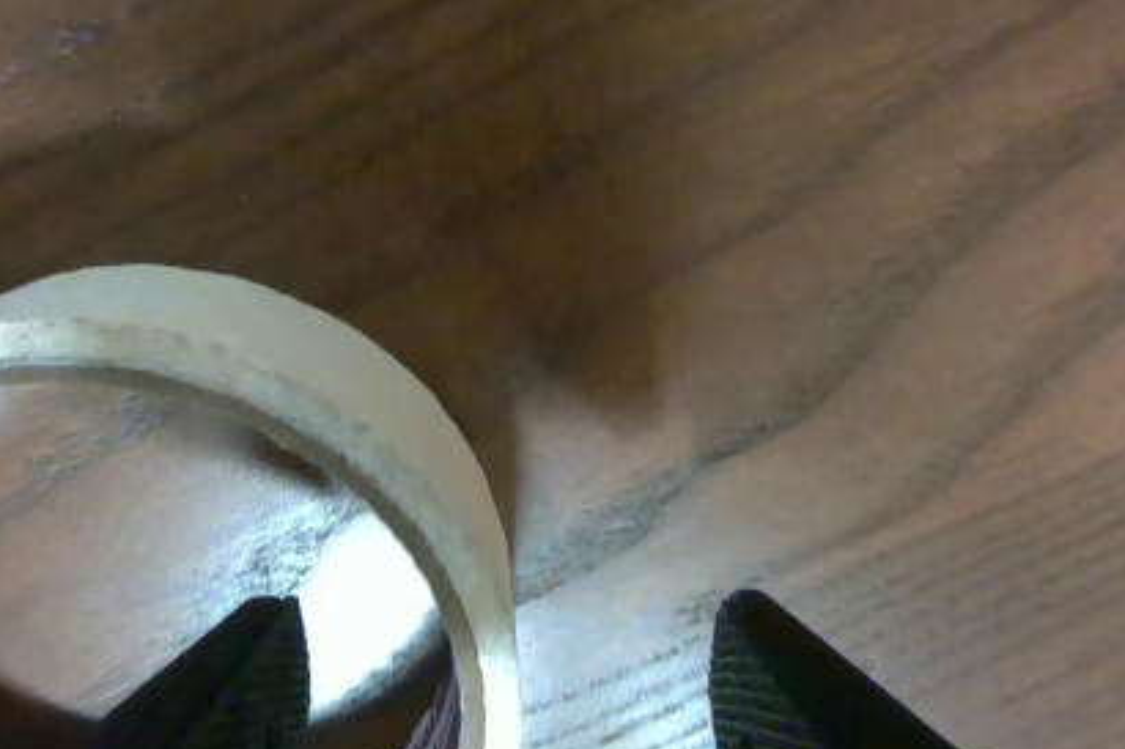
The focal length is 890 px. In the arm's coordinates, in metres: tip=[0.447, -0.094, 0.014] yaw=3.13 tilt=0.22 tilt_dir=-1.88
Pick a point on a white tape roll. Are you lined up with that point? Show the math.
White tape roll: pixel (196, 333)
Going straight down, the gripper lands at: (506, 660)
Gap right in the image ~ -0.029 m
Gap up in the image ~ 0.036 m
Image right, in the arm's axes = (cos(yaw), sin(yaw)) = (cos(3.13), sin(3.13)) = (-1.000, 0.012)
Image up, in the arm's axes = (-sin(yaw), cos(yaw)) = (-0.012, -1.000)
Move = gap right * image right + gap up * image up = -0.029 * (-1.000, 0.012) + 0.036 * (-0.012, -1.000) = (0.029, -0.036) m
Target = tip + move = (0.447, -0.094) + (0.029, -0.036) = (0.476, -0.130) m
Length of the move = sqrt(0.029**2 + (-0.036)**2) = 0.046 m
Lined up (within 0.02 m)? 0.046 >= 0.02, so no
